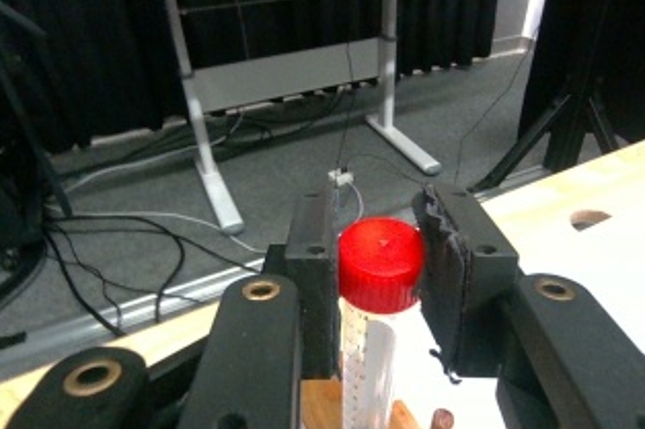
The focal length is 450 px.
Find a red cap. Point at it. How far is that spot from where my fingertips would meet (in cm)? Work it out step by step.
Where the fingertips would meet: at (376, 235), depth ≈ 11.4 cm
Red cap: at (378, 241), depth ≈ 9.5 cm
Forward = object depth − fingertip depth = 9.5 − 11.4 = -1.9 cm
Right of the fingertips ≈ -0.1 cm
Down from the fingertips ≈ 0.0 cm
Straight-line distance = √(forward² + right² + down²) = √((-1.9)² + (-0.1)² + 0.0²) = 1.9 cm
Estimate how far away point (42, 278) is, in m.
1.267
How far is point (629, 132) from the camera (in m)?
1.320
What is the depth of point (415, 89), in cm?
227.7
